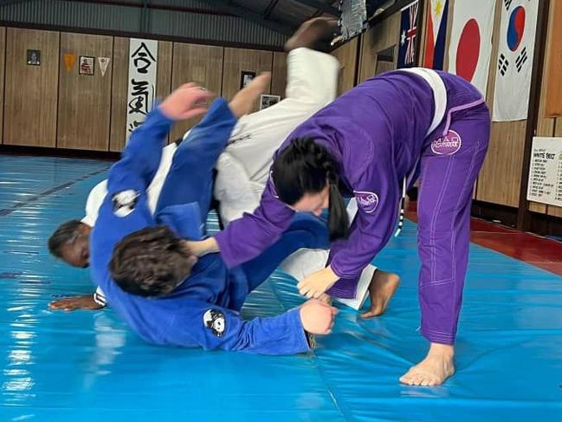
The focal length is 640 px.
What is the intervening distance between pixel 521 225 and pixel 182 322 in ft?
14.8

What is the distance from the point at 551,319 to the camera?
7.83 ft

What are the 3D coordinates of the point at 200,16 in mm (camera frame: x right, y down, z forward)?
(-1824, -4393, 14460)

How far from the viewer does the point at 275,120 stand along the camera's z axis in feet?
8.89

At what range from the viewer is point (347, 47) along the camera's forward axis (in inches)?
491

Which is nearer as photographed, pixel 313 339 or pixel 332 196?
pixel 332 196

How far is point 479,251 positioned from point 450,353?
2.43 m

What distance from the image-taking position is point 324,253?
2395 mm

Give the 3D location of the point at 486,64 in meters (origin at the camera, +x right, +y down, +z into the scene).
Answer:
(2.04, -1.45, 6.34)

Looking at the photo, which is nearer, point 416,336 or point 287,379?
point 287,379

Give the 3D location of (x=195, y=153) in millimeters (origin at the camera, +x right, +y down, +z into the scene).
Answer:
(-315, -210, 2349)

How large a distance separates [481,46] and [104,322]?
5.47 metres

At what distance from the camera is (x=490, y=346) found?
2016mm

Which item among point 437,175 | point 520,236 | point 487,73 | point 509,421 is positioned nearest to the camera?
point 509,421

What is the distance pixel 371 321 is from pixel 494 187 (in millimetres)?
4492

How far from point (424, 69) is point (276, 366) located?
93cm

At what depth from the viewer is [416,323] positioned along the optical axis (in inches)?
88.1

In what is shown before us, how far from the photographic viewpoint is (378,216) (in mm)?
1565

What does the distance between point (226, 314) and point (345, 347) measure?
39 cm

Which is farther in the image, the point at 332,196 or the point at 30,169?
the point at 30,169

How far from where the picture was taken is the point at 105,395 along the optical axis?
148 cm

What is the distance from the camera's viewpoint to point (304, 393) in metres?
1.55

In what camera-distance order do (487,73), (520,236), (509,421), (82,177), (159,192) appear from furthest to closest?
(82,177)
(487,73)
(520,236)
(159,192)
(509,421)
